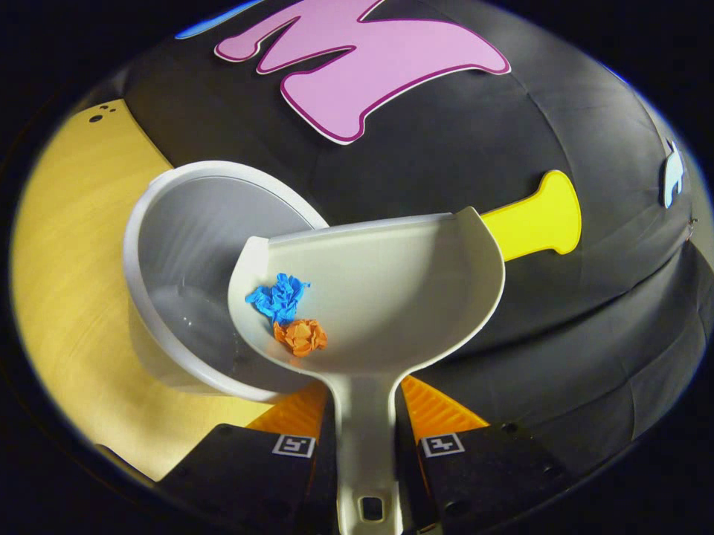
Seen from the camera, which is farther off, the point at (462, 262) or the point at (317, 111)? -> the point at (317, 111)
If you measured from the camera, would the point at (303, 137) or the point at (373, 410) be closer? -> the point at (373, 410)
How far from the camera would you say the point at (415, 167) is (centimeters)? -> 31.8 cm
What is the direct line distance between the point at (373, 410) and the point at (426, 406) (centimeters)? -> 2.4 cm
